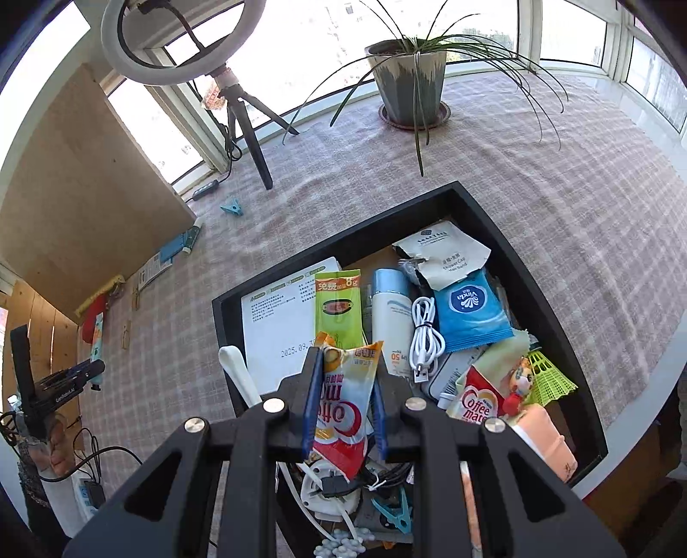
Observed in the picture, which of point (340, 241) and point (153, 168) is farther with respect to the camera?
point (153, 168)

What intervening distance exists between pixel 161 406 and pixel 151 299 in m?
0.193

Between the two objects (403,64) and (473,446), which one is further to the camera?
(403,64)

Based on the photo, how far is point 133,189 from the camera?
319mm

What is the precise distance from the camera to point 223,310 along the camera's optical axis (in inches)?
10.74

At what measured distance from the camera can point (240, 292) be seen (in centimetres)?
27.8

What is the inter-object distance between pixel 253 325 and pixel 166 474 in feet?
0.720

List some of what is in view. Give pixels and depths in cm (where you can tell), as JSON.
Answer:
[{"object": "Coffee-mate sachet", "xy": [348, 399], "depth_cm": 10.1}, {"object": "blue cap", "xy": [390, 282], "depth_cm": 24.4}, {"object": "tripod", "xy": [240, 111], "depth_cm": 31.3}, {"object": "coiled white cable", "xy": [425, 339]}, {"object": "potted plant", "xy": [408, 81], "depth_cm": 28.4}, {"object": "black tray", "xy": [514, 269], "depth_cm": 20.8}]

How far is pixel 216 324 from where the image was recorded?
0.267 m

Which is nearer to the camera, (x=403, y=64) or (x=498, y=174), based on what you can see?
(x=403, y=64)

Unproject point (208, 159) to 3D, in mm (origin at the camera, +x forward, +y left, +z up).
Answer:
(433, 270, 255)

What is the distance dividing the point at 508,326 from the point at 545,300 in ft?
0.160

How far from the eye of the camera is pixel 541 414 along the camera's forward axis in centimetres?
13.5

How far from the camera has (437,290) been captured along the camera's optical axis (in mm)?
228

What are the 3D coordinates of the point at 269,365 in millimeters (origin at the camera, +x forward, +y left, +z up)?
(232, 69, -74)

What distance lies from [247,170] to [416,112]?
31.9 cm

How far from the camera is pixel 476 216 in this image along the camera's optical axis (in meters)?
0.237

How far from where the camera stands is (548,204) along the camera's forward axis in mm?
263
